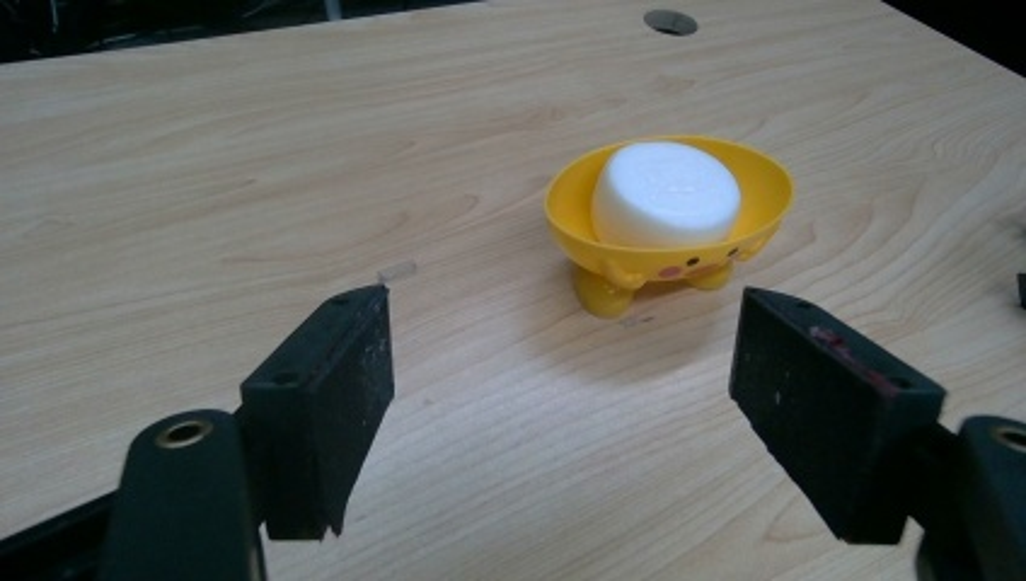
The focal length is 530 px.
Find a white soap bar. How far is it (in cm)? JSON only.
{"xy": [669, 194], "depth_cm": 23.0}
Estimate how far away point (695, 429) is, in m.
0.231
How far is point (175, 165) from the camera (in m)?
0.309
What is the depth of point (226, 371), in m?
0.231
